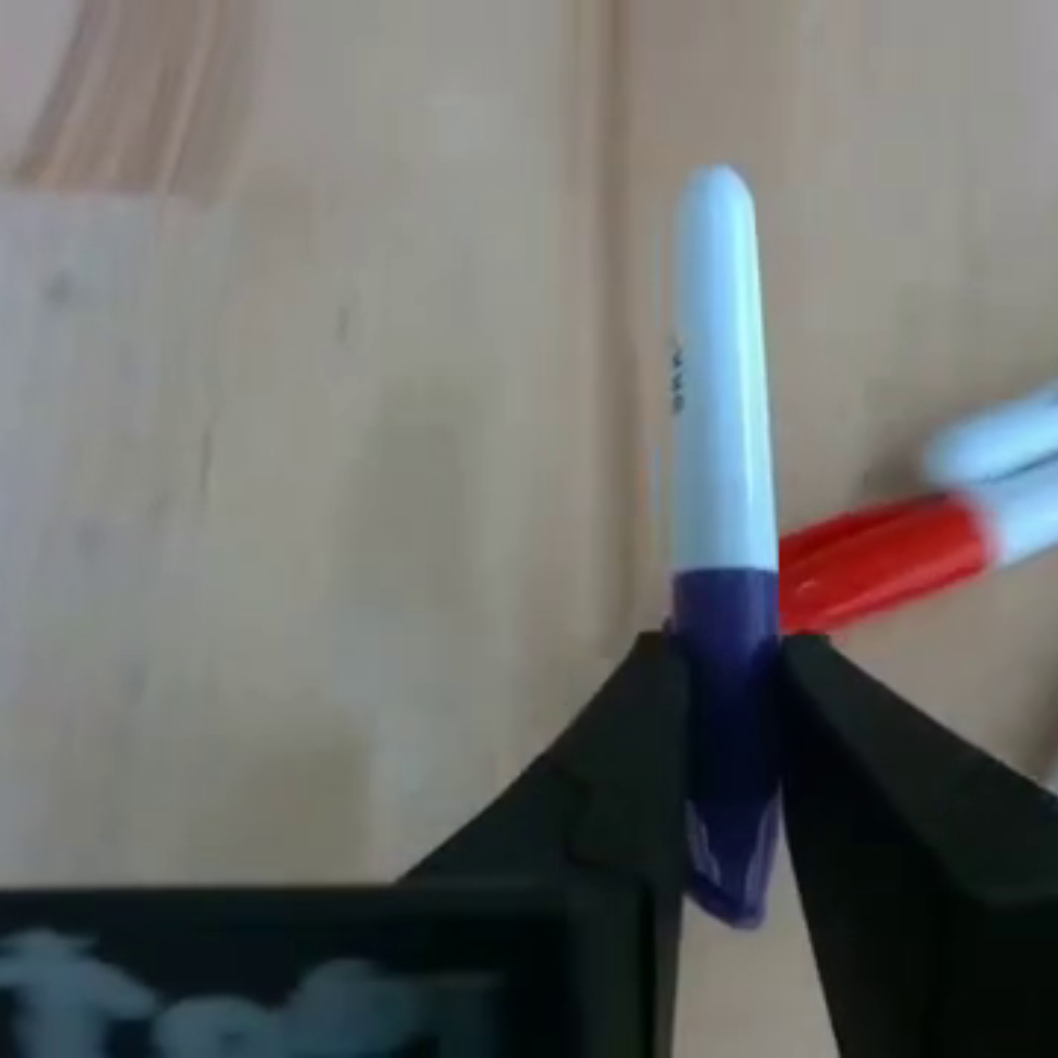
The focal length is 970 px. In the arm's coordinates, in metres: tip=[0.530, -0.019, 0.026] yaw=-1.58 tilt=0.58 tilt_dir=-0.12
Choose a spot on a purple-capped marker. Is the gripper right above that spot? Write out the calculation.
Purple-capped marker: pixel (721, 442)
Spot straight below the gripper: (748, 689)
Gap right in the picture ≈ -0.003 m
Gap up in the picture ≈ 0.028 m
Picture right, in the arm's axes = (cos(yaw), sin(yaw)) = (cos(-1.58), sin(-1.58)) = (-0.009, -1.000)
Picture up, in the arm's axes = (-sin(yaw), cos(yaw)) = (1.000, -0.009)
Move = gap right × picture right + gap up × picture up = -0.003 × (-0.009, -1.000) + 0.028 × (1.000, -0.009) = (0.028, 0.003) m
Goal = tip + move = (0.530, -0.019) + (0.028, 0.003) = (0.558, -0.016) m
Distance to move = √(0.028² + 0.003²) = 0.028 m
Lined up (within 0.02 m)? 0.028 ≥ 0.02, so no
